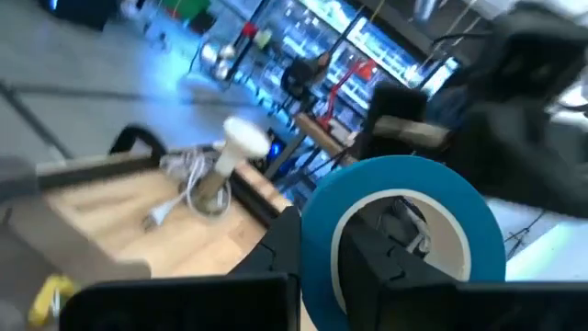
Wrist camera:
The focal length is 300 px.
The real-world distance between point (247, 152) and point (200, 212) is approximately fifteen centimetres.
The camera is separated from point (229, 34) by four hundred forty-three centimetres.
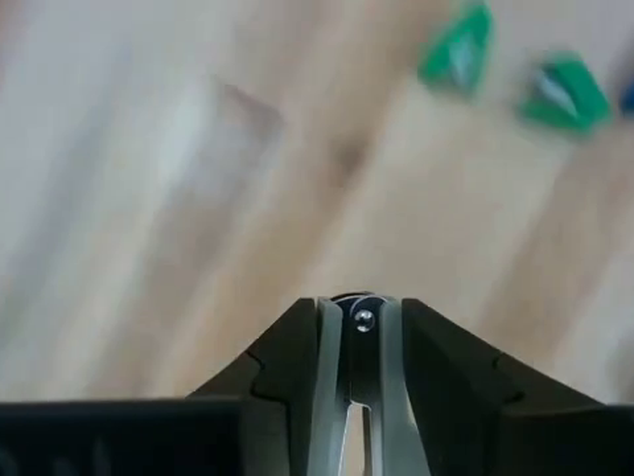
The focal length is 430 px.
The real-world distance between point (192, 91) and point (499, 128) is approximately fifteen centimetres.
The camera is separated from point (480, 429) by six centimetres.
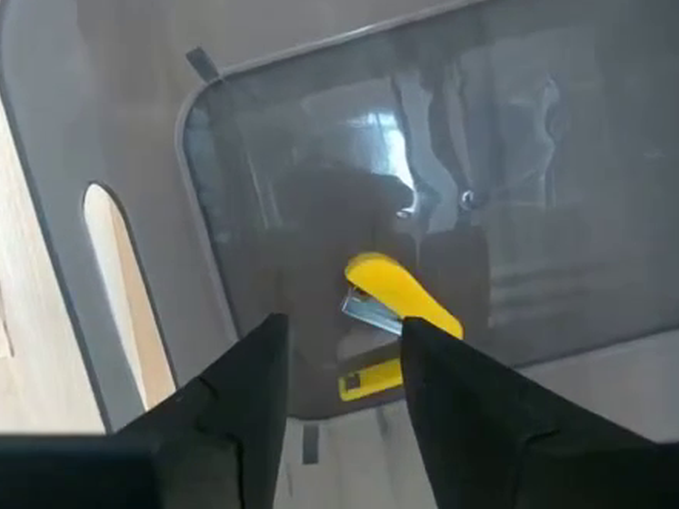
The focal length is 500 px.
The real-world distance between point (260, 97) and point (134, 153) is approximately five centimetres.
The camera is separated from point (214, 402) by seven centimetres.
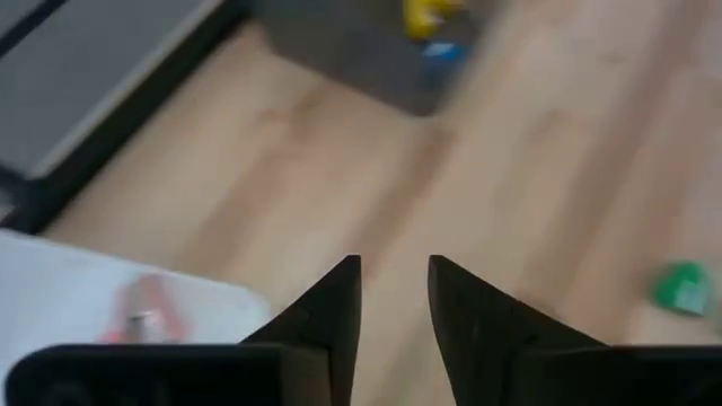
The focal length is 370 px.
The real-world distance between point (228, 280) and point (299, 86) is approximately seventeen centimetres.
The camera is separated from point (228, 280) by twenty-seven centimetres.
